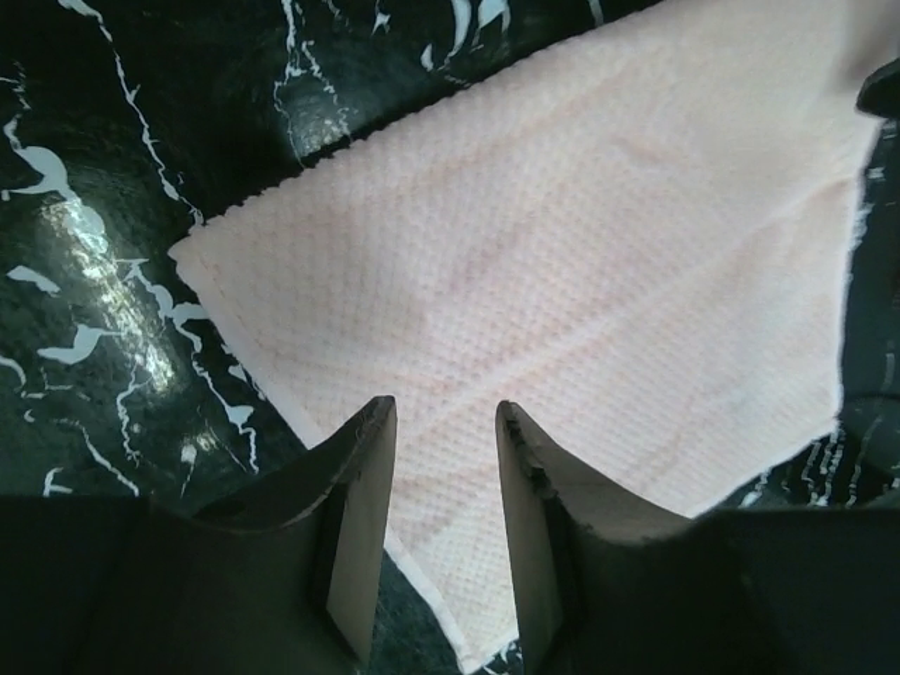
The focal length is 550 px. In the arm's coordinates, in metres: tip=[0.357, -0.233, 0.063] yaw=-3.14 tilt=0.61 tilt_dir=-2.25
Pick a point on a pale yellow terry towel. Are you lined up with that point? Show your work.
Pale yellow terry towel: pixel (601, 239)
Where the gripper would land if it went straight down: (397, 355)
Offset right in the picture ≈ 0.078 m
Offset up in the picture ≈ 0.033 m
Picture right, in the arm's axes = (cos(yaw), sin(yaw)) = (cos(-3.14), sin(-3.14)) = (-1.000, -0.002)
Picture up, in the arm's axes = (-sin(yaw), cos(yaw)) = (0.002, -1.000)
Move = offset right × picture right + offset up × picture up = 0.078 × (-1.000, -0.002) + 0.033 × (0.002, -1.000) = (-0.078, -0.033) m
Target = tip + move = (0.357, -0.233) + (-0.078, -0.033) = (0.279, -0.266) m
Length of the move = √((-0.078)² + (-0.033)²) = 0.085 m
Lined up (within 0.02 m)? 0.085 ≥ 0.02, so no
